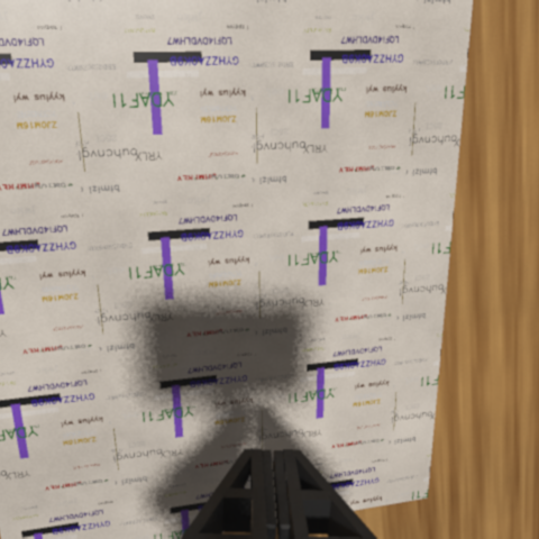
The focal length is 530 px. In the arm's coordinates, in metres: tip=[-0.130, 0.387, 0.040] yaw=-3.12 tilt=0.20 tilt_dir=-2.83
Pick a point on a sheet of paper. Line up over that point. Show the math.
Sheet of paper: at (192, 241)
Where the gripper would land: (217, 319)
Error right in the picture ~ -0.010 m
Error up in the picture ~ 0.034 m
Picture right, in the arm's axes = (cos(yaw), sin(yaw)) = (cos(-3.12), sin(-3.12)) = (-1.000, -0.022)
Picture up, in the arm's axes = (-sin(yaw), cos(yaw)) = (0.022, -1.000)
Move = error right * picture right + error up * picture up = -0.010 * (-1.000, -0.022) + 0.034 * (0.022, -1.000) = (0.011, -0.034) m
Target = tip + move = (-0.130, 0.387) + (0.011, -0.034) = (-0.119, 0.353) m
Length of the move = sqrt(0.011**2 + (-0.034)**2) = 0.036 m
Lined up to begin with (within 0.02 m)? 0.036 >= 0.02, so no
